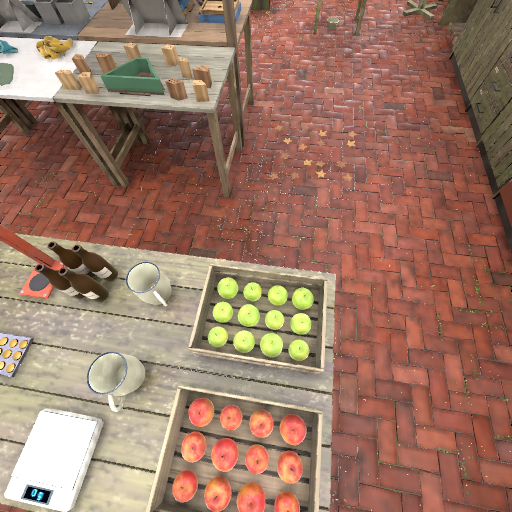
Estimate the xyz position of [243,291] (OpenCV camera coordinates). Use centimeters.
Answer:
(-4.8, 13.5, 102.8)

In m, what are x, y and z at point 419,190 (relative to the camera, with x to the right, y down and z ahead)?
(1.358, -0.544, 2.240)

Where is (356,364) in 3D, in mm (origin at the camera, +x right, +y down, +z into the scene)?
(611, 659, 1639)

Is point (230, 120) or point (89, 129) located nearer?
point (89, 129)

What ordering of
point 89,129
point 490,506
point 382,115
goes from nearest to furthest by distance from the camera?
point 490,506, point 89,129, point 382,115

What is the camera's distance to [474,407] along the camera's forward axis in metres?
1.517

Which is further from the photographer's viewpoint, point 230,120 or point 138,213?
point 230,120

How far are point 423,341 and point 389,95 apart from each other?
2524 mm

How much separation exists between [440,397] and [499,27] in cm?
303.1

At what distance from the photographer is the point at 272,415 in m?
0.835

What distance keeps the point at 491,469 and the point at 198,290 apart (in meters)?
1.764

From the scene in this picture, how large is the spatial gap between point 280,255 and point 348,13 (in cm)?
387.7

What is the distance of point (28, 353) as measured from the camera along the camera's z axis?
0.954m

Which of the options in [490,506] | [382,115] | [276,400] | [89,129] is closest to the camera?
[276,400]

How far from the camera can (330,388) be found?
2.859ft

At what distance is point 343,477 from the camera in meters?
1.393

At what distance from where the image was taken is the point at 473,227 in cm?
206.0

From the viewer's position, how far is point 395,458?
4.669ft

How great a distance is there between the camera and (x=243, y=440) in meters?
0.815

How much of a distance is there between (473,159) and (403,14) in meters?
2.676

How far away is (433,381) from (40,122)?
4.113 metres

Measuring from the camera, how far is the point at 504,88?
215.3cm

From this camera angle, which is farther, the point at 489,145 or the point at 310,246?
the point at 489,145
